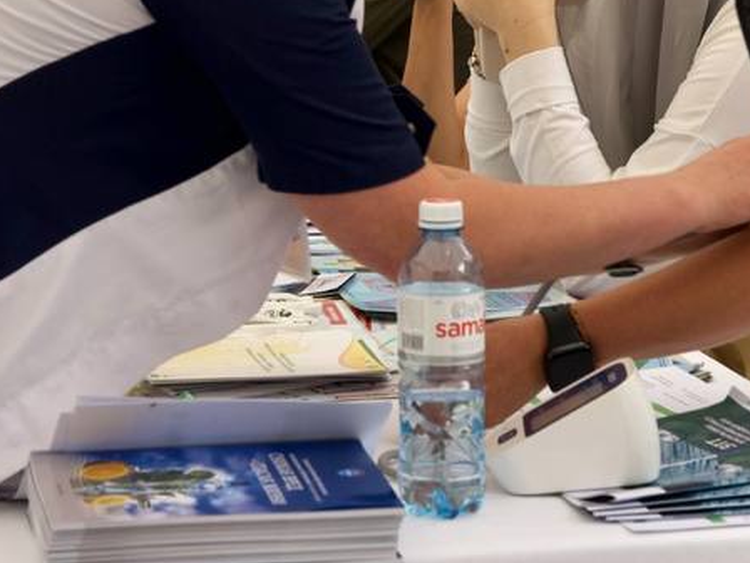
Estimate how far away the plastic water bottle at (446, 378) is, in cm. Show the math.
Edge pixels: (443, 200), (441, 519)
Physical size ≈ 24.8 cm
Size in pixels = sqrt((443 - 441)^2 + (519 - 200)^2) = 319 px
Focal length ≈ 2160 px
Distance from the camera = focal length * physical size / size in pixels = 2160 * 24.8 / 319 = 167.9 cm
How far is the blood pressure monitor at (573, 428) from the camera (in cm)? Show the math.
Edge pixels: (489, 432), (659, 432)
Physical size ≈ 13.5 cm
Size in pixels = 659 - 489 = 170 px
Distance from the camera = focal length * physical size / size in pixels = 2160 * 13.5 / 170 = 171.5 cm
